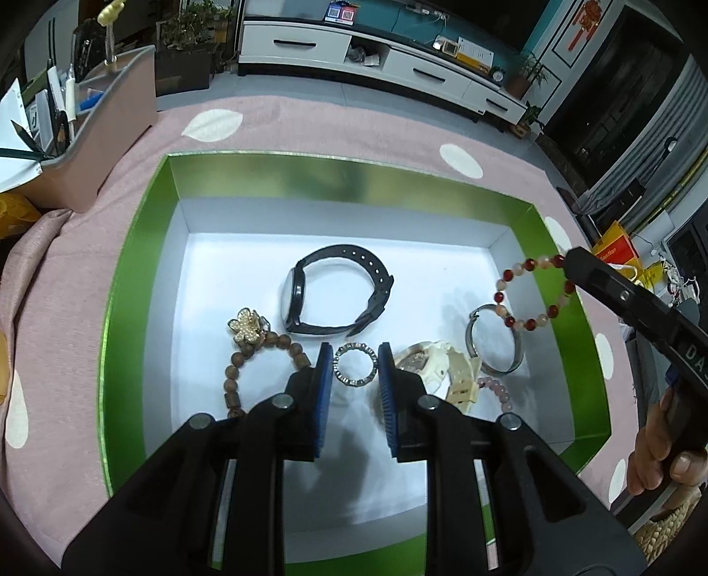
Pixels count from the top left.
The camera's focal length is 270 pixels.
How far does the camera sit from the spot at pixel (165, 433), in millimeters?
Approx. 101 mm
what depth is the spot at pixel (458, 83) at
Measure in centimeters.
Approx. 134.8 cm
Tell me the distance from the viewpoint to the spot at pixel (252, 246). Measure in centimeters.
Approx. 18.0 cm
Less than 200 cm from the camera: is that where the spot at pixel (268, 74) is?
Yes
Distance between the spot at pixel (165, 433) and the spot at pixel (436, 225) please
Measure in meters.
Approx. 0.233 m
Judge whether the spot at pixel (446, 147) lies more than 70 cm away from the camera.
No
